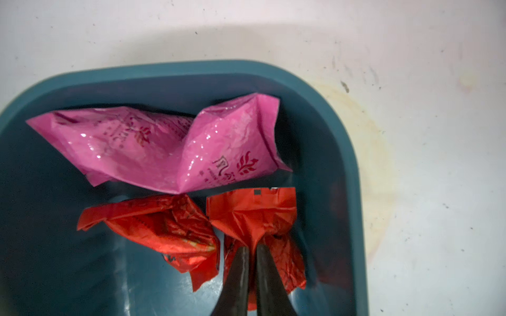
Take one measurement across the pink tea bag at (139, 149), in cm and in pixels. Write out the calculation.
Actual size ≈ 10.0 cm
Opposite edges: (65, 156), (274, 138)
Size in the image = √((274 - 65)² + (156 - 138)²) = 210 px
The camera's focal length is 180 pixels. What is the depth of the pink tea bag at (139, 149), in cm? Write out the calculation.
Depth = focal length · actual size / size in the image = 180 · 10.0 / 210 = 8.6 cm
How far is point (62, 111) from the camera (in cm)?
8.6
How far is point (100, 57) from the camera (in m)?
0.150
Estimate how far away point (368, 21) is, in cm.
14.7
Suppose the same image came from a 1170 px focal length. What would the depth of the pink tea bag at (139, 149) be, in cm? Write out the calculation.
Depth = focal length · actual size / size in the image = 1170 · 10.0 / 210 = 55.7 cm
